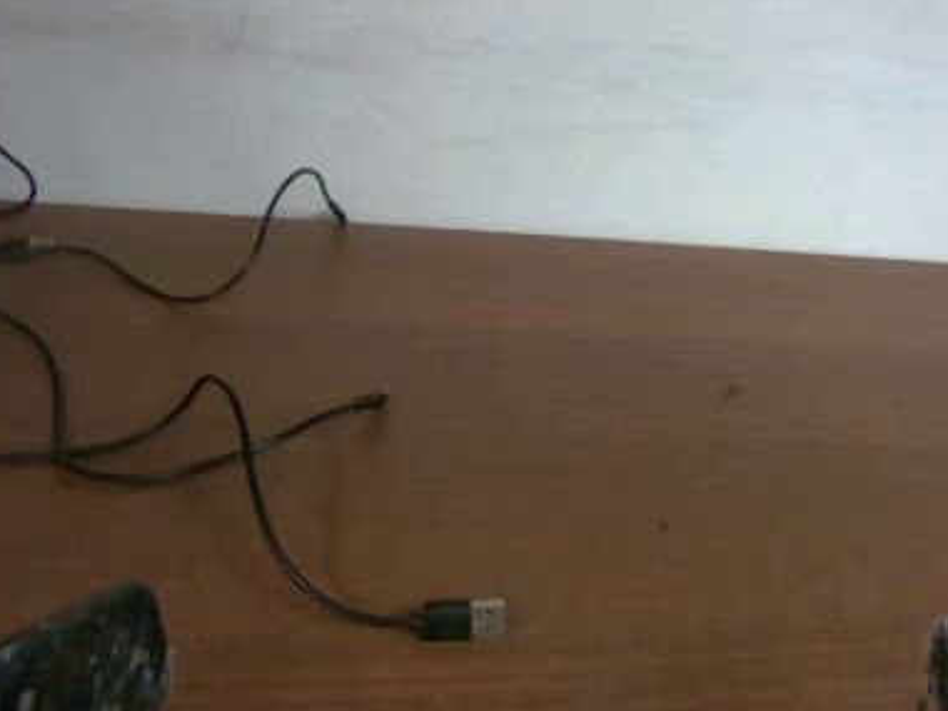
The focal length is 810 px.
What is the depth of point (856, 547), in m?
0.36
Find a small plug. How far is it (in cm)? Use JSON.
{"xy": [455, 619], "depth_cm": 29.8}
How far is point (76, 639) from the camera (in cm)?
7.7
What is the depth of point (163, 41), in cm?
54.2
